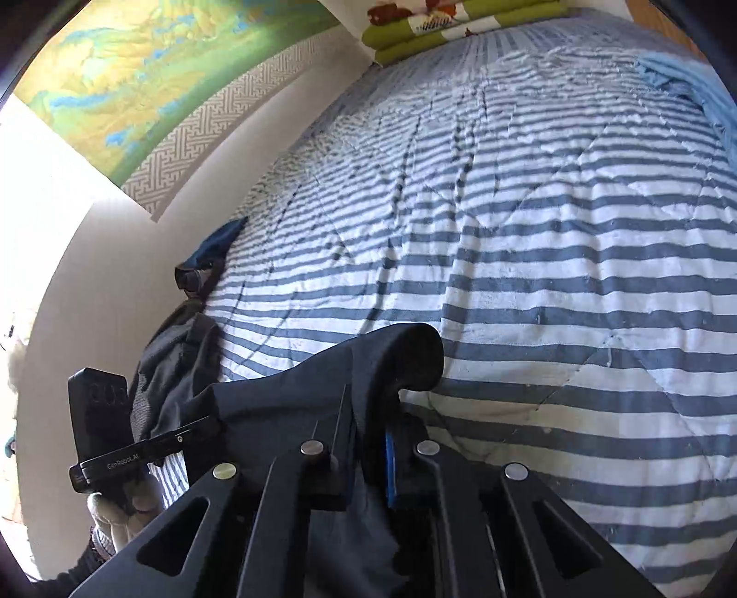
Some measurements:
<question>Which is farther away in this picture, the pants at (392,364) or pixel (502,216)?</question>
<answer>pixel (502,216)</answer>
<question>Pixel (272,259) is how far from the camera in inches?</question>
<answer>15.4 in</answer>
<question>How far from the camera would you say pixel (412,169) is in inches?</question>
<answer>11.0 in</answer>
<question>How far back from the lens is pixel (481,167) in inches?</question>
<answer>8.5 in</answer>
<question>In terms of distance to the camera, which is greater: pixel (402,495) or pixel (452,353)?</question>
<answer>pixel (452,353)</answer>
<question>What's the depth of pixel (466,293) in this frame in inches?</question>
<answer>6.7 in</answer>
